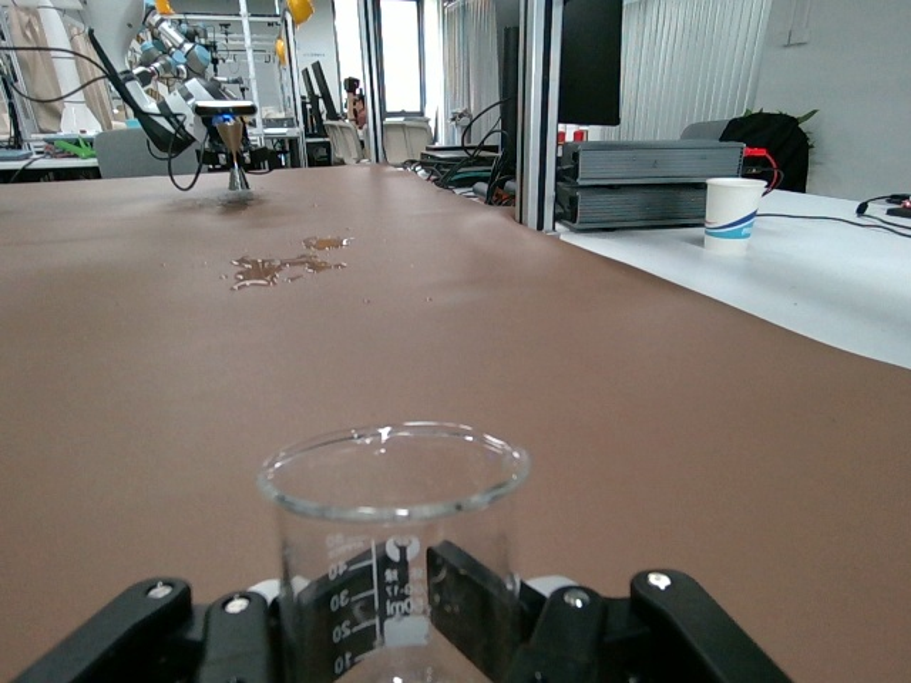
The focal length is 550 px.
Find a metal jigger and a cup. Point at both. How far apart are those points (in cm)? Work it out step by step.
Metal jigger: at (229, 128), depth ≈ 106.2 cm
Cup: at (400, 591), depth ≈ 10.4 cm
Offset in the image plane ≈ 63.5 cm
Depth offset = 106.2 - 10.4 = 95.8 cm
Total distance = √(offset in the image plane² + depth offset²) = √(63.5² + 95.8²) = 114.9 cm
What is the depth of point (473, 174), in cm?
131.7
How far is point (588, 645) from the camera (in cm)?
9.8
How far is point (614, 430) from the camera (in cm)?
30.0
